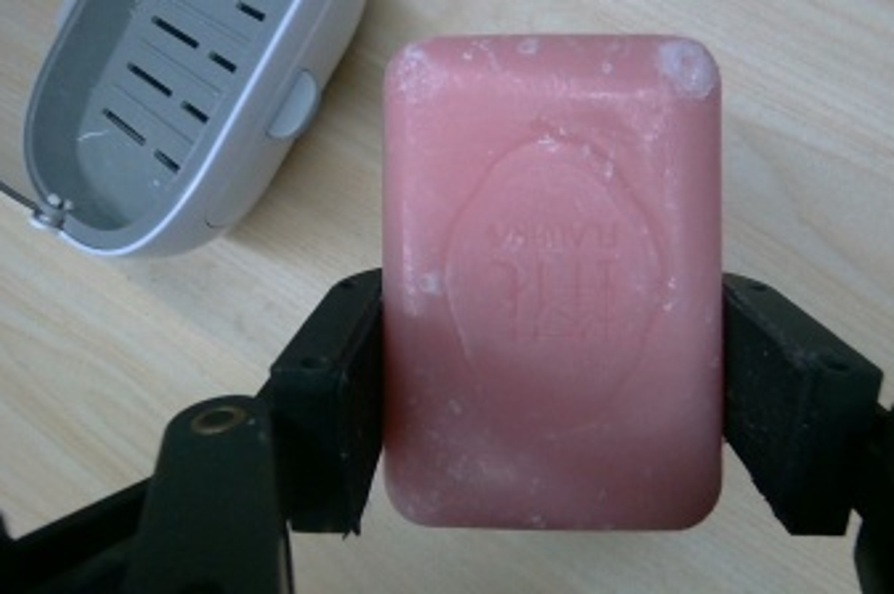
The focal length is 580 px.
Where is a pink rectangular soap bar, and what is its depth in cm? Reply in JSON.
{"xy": [555, 131], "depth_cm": 8.0}
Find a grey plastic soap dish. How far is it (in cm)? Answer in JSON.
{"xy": [194, 51], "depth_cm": 17.1}
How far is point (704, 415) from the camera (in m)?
0.084
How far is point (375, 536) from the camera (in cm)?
19.5
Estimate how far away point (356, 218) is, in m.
0.195
